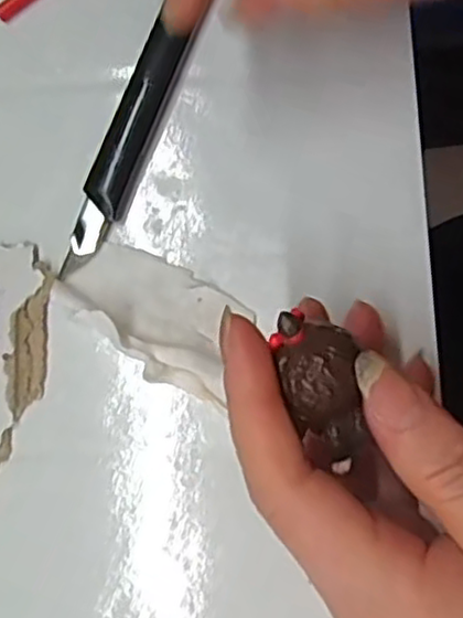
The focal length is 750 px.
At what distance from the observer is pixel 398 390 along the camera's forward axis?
197 millimetres

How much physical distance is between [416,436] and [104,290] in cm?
12.2

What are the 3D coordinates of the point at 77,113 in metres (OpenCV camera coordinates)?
(-0.057, -0.073, 0.271)

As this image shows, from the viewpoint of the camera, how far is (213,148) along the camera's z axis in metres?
0.27

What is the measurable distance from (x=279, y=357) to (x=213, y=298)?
6.7 centimetres

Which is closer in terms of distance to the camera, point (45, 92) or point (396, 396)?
point (396, 396)

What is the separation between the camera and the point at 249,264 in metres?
0.27

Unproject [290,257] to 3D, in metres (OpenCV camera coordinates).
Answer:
(0.021, -0.019, 0.267)

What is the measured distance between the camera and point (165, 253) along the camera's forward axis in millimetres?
268

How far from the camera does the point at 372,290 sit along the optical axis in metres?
0.26

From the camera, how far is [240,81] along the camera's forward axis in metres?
0.27

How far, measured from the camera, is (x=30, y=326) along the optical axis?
0.879ft

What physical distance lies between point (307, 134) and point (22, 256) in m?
0.11

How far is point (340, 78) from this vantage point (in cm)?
26.3

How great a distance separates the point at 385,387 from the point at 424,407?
12 mm

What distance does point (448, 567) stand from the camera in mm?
190

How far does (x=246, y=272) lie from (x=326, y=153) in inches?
2.06

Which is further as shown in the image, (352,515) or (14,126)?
(14,126)

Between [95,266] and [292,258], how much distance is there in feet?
0.23

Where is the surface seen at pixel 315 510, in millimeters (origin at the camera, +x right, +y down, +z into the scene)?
(20, 47, 187)
